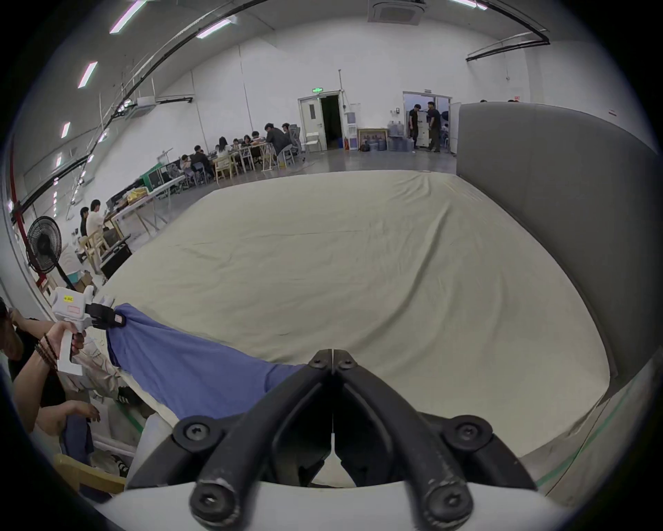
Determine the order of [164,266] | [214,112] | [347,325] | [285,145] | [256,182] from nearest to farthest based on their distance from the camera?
1. [347,325]
2. [164,266]
3. [256,182]
4. [285,145]
5. [214,112]

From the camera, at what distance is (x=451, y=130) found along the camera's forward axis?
15.692ft

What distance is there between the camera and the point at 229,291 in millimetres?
450

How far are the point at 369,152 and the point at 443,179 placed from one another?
5217 millimetres

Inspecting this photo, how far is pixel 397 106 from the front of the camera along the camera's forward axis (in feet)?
15.888

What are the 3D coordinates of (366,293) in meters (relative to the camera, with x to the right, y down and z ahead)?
(0.072, 0.057, 0.402)

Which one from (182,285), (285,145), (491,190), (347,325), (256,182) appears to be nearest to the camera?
(347,325)

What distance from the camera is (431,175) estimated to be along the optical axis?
3.557ft

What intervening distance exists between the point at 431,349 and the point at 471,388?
0.324 feet

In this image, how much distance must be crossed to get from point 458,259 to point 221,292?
62.5 centimetres

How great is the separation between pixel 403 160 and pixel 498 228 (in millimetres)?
4616

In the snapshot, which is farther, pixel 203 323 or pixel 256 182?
pixel 256 182

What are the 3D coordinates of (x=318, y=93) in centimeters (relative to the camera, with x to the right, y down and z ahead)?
(-42.2, -576.2, 492.4)

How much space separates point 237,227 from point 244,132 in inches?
304.09

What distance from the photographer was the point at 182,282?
50.3cm

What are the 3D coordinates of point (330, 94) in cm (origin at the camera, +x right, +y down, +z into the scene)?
(-1.7, -568.0, 491.4)

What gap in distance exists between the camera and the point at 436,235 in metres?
0.537

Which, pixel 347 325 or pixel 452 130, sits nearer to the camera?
pixel 347 325

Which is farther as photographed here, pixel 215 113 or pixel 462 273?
pixel 215 113

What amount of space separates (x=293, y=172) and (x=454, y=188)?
3877 millimetres

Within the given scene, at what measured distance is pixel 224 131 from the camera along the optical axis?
5871mm

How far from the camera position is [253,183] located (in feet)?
4.502

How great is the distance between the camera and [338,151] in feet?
18.910
